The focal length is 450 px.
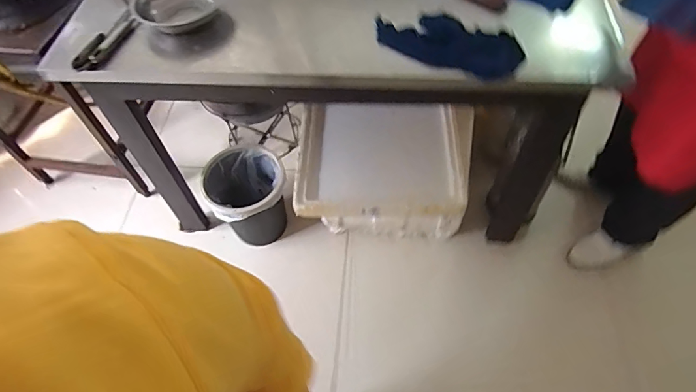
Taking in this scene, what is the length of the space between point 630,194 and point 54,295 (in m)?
1.491

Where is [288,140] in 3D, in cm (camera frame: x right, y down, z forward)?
(-22.3, -20.8, 168.1)

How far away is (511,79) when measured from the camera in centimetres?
84.1

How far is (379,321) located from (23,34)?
1.224 meters

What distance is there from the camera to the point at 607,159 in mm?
1419

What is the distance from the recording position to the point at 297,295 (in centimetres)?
139.6

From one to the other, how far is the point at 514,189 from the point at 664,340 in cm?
49.2

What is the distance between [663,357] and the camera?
1048 millimetres

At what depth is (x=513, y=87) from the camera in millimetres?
852

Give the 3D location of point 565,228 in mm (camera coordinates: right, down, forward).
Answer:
(674, 102, 1398)

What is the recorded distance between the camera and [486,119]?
1401 mm

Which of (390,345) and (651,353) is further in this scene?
(390,345)

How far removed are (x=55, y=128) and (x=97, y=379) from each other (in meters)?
1.877

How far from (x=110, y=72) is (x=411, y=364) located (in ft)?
3.401

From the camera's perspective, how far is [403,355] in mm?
1273

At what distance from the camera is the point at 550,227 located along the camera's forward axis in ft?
4.622

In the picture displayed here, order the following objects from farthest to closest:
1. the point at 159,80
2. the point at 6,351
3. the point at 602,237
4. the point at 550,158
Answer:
the point at 602,237 > the point at 550,158 > the point at 159,80 > the point at 6,351

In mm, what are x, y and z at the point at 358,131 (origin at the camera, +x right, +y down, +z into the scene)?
(28, -167, 1172)

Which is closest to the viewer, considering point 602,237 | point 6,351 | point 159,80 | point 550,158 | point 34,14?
point 6,351

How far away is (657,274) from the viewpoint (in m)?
1.181

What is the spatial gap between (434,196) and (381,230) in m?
0.326

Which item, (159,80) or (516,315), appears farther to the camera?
(516,315)

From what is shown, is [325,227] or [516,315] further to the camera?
[325,227]
